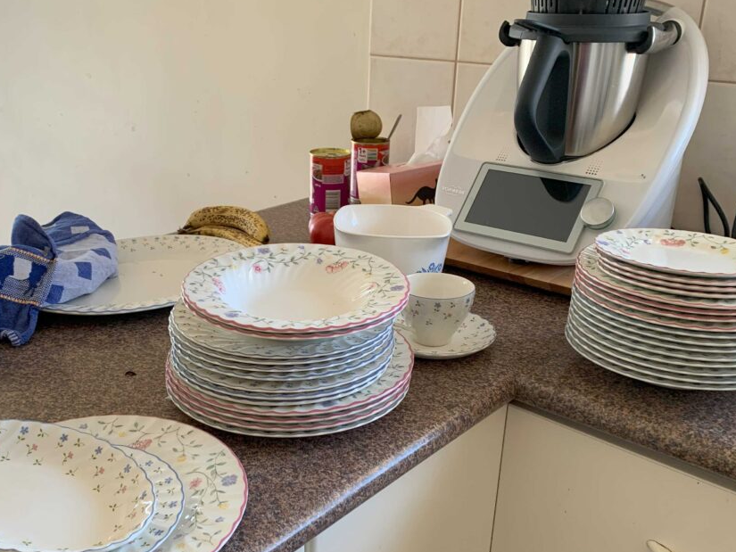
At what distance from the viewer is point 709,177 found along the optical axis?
1.15 metres

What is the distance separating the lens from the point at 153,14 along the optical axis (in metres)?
2.30

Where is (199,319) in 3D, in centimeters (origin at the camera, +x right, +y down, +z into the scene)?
(-17, 4, 73)

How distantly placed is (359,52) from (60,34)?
100cm

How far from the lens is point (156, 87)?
2.37 m

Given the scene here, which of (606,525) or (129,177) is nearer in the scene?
(606,525)

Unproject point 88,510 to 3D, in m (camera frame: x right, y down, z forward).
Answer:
(-0.21, 0.18, 0.55)

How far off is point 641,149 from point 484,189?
22cm

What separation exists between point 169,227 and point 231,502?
6.74 ft

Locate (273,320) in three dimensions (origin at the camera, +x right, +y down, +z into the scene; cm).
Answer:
(-8, 4, 63)

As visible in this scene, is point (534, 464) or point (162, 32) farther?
point (162, 32)

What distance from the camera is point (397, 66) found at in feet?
4.80

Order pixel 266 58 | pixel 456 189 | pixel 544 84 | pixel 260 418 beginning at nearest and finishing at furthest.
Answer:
1. pixel 260 418
2. pixel 544 84
3. pixel 456 189
4. pixel 266 58

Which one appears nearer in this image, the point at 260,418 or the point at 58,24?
the point at 260,418

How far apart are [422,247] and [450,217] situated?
0.23 metres

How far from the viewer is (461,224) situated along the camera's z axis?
3.54 ft

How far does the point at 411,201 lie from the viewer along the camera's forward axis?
122 centimetres

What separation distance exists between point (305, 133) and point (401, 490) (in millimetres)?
1765

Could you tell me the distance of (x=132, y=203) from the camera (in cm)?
251

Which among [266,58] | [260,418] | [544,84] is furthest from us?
[266,58]

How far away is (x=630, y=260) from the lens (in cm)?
75

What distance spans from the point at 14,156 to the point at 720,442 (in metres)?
2.50

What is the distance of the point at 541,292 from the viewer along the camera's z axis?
1026 mm
